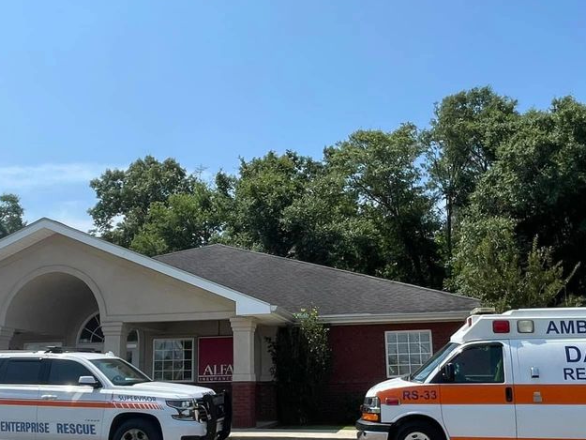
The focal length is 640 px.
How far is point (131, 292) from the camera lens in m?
16.2

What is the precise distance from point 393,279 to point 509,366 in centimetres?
3039

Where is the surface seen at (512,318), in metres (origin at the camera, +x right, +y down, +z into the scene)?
(3.59, 1.61, 10.40)

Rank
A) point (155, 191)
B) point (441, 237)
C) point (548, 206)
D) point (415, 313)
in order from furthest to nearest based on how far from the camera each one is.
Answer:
point (155, 191)
point (441, 237)
point (548, 206)
point (415, 313)

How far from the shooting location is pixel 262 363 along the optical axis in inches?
703

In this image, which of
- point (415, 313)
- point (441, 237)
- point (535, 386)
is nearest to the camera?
point (535, 386)

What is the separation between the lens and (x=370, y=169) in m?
40.4

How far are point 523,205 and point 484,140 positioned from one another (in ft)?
28.9

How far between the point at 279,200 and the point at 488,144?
12.7 m

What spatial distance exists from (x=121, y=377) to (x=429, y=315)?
852 centimetres

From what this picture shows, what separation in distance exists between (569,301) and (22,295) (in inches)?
618

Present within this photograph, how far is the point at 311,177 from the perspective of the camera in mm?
46544

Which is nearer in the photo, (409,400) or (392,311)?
(409,400)

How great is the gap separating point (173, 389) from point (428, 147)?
32428mm

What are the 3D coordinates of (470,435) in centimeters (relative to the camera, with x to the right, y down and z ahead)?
(275, 334, 979)

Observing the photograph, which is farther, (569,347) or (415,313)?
(415,313)

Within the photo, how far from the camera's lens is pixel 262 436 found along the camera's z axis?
1315 centimetres

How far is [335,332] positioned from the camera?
1759cm

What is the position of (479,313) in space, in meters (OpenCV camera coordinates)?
(3.20, 1.61, 10.93)

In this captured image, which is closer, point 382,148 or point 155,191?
point 382,148

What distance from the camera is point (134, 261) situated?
633 inches

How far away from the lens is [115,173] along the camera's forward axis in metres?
56.5

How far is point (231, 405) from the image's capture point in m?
14.0
